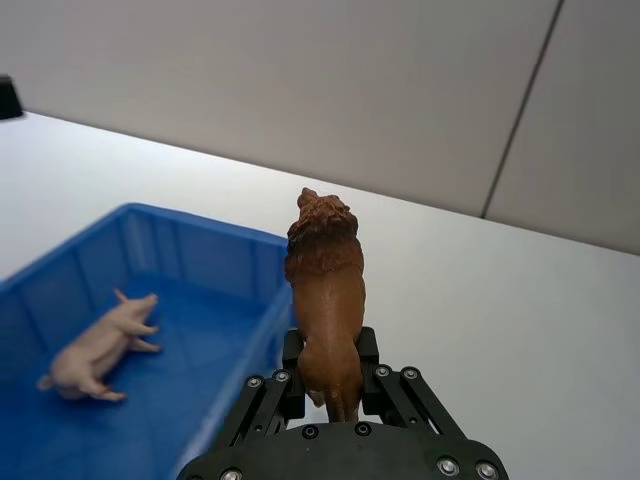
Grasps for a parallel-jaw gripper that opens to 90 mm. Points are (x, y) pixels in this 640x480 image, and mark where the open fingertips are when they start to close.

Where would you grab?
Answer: [[64, 420], [168, 334]]

